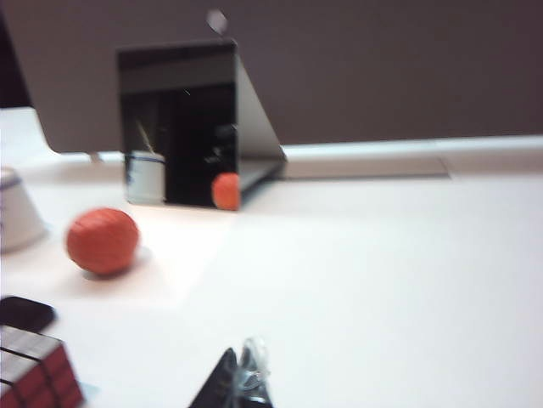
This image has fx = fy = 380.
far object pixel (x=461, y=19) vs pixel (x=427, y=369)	Pixel (x=461, y=19)
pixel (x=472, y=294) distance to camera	35 centimeters
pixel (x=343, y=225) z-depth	49 centimeters
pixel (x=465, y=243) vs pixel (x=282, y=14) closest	Pixel (x=465, y=243)
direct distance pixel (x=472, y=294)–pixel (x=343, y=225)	17 centimeters
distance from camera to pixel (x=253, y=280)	40 centimeters
